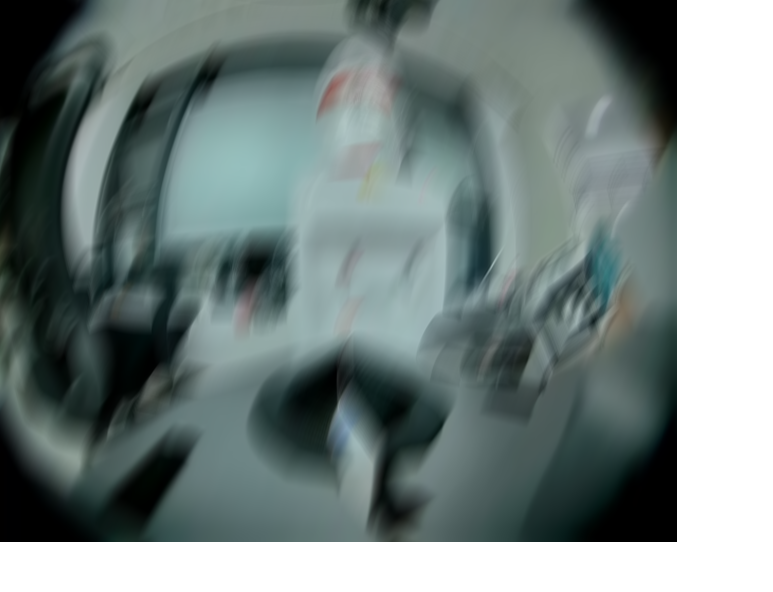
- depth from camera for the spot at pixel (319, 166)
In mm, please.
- 235 mm
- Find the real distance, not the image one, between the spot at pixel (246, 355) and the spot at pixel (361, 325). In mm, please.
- 431 mm
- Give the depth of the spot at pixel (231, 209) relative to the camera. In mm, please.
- 807 mm
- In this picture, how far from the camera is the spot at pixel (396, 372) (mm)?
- 71 mm
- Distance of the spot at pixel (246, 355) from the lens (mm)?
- 459 mm
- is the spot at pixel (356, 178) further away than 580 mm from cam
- no
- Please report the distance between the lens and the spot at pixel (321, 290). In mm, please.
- 288 mm
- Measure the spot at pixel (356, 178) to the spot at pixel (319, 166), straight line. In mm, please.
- 66 mm
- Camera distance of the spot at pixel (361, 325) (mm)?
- 302 mm
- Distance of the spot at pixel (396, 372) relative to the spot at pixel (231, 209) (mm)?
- 1073 mm
